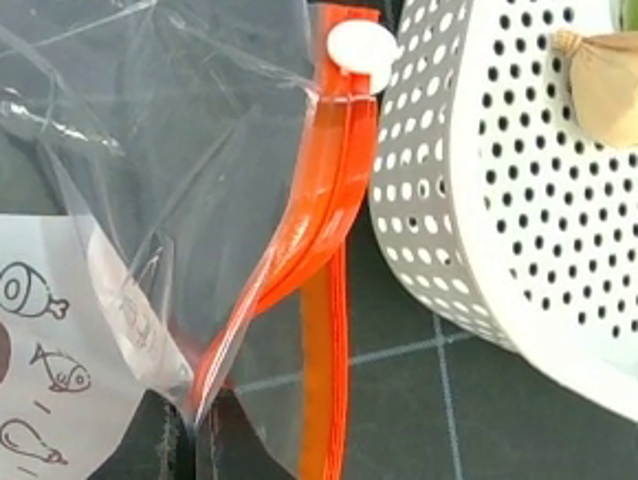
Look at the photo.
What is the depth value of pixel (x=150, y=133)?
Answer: 27.6 centimeters
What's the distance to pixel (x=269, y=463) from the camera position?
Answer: 10.3 centimeters
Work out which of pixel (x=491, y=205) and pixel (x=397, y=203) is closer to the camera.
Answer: pixel (x=397, y=203)
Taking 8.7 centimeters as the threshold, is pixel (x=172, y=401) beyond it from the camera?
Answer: yep
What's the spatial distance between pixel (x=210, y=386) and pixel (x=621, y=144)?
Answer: 29.4 centimeters
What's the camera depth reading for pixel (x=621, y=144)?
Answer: 37.9 centimeters
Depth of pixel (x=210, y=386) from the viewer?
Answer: 12.9 centimeters
